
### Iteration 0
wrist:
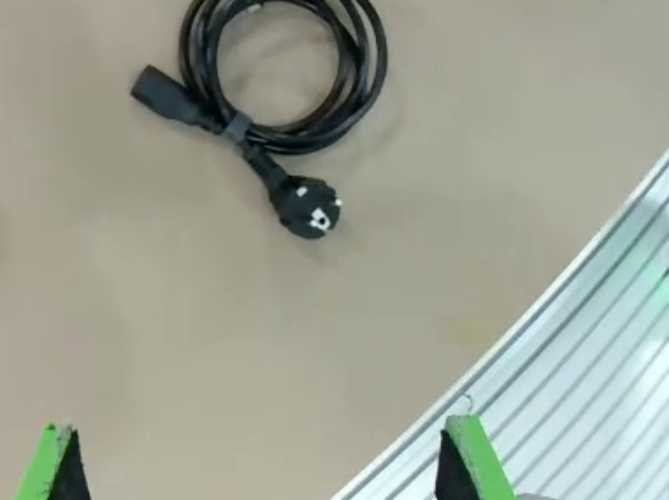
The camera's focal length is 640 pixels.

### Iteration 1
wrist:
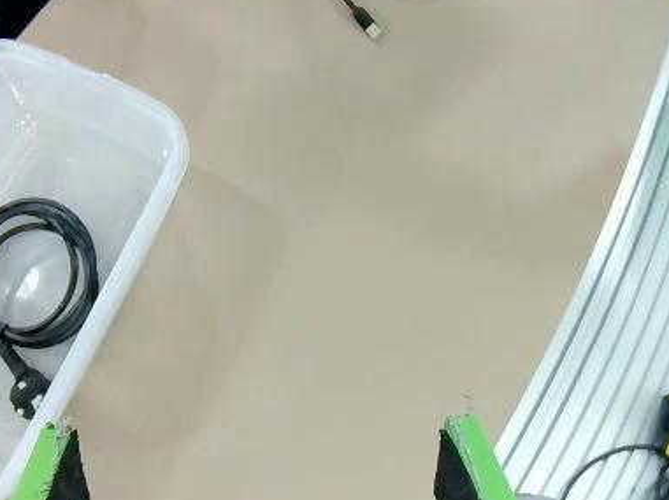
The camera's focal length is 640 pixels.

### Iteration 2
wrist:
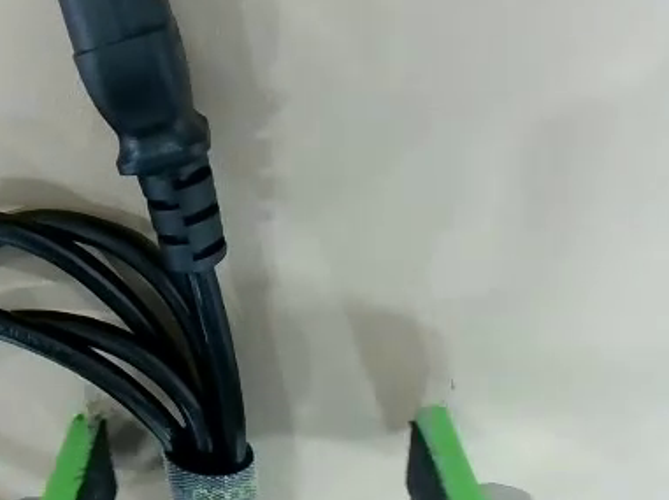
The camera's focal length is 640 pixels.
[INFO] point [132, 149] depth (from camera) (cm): 9.9
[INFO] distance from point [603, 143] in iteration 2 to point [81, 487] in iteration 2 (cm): 13.2
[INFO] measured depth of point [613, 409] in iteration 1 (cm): 71.8
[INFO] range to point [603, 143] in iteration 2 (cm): 13.3
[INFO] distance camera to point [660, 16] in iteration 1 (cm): 68.6
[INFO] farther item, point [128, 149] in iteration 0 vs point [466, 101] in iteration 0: point [466, 101] in iteration 0
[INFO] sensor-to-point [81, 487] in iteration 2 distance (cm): 11.3
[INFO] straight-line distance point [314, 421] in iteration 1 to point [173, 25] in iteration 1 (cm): 40.1
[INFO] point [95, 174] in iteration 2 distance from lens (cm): 12.0
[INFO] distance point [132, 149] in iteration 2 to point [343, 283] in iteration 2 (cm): 5.7
